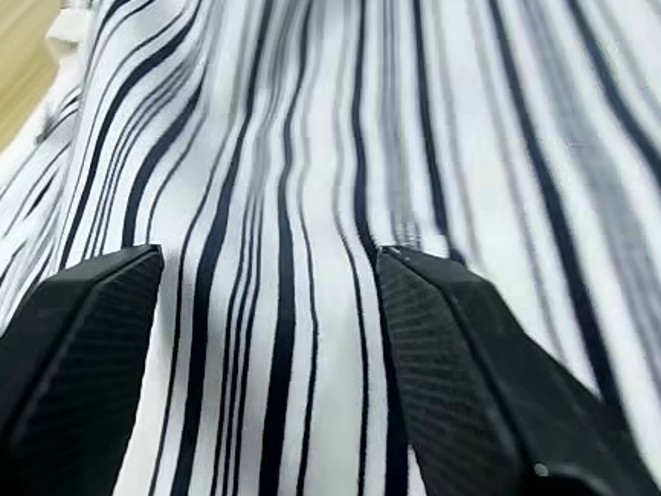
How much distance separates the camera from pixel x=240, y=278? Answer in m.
0.111 m

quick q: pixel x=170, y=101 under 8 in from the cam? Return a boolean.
True

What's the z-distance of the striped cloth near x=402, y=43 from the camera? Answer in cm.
14.7 cm

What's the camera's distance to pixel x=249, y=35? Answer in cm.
15.2 cm

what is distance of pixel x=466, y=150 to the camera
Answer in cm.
12.2 cm

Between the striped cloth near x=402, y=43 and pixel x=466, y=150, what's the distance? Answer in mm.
48 mm

